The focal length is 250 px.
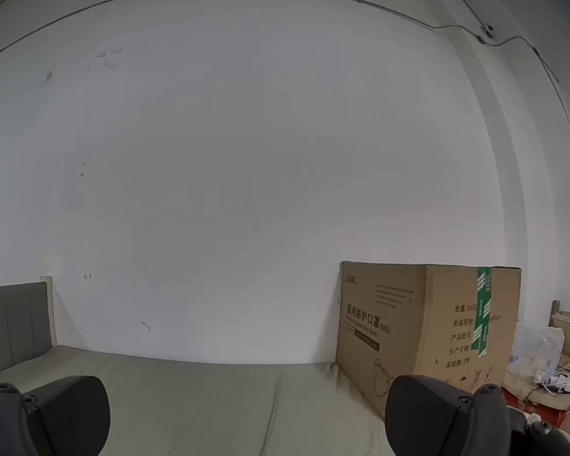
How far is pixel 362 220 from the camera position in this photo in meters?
1.208

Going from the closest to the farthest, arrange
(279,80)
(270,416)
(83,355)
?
(270,416) → (83,355) → (279,80)

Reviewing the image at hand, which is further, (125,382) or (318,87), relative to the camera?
(318,87)

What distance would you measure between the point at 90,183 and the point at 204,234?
0.697 metres

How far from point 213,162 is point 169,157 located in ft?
0.730

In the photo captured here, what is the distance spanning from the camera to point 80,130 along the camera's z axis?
1.035m

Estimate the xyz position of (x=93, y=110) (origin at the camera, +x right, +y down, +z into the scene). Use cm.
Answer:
(-106.1, -74.1, 106.4)

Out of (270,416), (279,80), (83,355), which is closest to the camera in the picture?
(270,416)

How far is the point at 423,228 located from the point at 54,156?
2.130 metres

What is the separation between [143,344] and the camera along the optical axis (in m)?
0.955

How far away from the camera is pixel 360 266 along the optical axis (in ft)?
3.248

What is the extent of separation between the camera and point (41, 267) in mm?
893

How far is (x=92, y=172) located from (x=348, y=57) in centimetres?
162.9

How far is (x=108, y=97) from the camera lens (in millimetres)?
1089

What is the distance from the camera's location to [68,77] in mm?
1061

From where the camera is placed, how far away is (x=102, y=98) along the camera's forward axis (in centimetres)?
108.2

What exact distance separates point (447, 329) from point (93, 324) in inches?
57.86

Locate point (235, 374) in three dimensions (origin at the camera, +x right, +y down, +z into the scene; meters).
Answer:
(-0.193, 0.609, 0.900)

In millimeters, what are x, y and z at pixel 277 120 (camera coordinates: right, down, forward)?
(-22, -546, 1203)

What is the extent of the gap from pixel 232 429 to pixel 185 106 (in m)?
1.406

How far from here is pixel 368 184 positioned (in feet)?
4.054

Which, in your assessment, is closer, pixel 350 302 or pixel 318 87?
pixel 350 302

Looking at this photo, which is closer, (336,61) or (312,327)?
(312,327)
